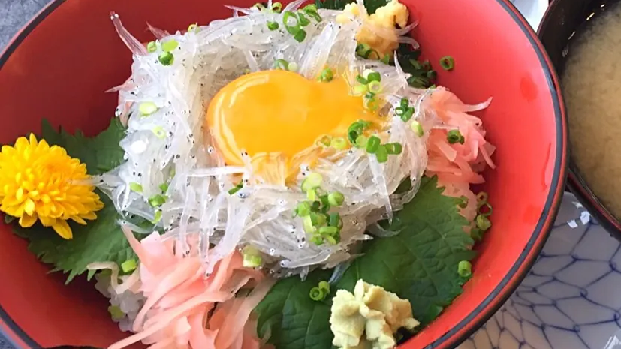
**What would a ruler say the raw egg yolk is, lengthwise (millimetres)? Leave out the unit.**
52

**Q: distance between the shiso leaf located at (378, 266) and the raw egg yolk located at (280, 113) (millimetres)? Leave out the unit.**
60

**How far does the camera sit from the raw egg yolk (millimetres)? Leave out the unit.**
320

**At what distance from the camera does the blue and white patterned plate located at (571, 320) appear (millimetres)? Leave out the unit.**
352

